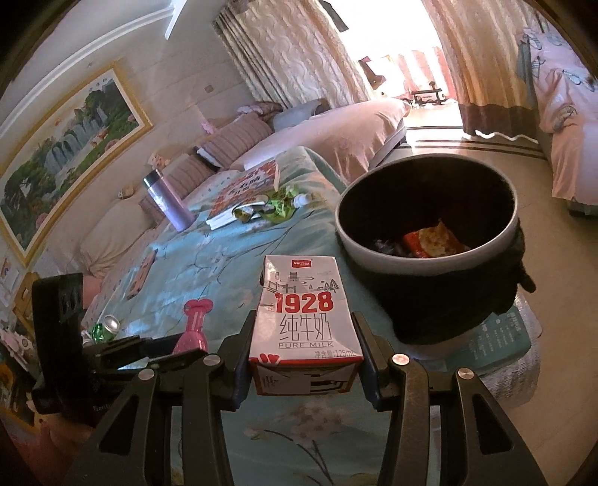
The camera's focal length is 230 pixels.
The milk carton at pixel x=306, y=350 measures 4 cm across.
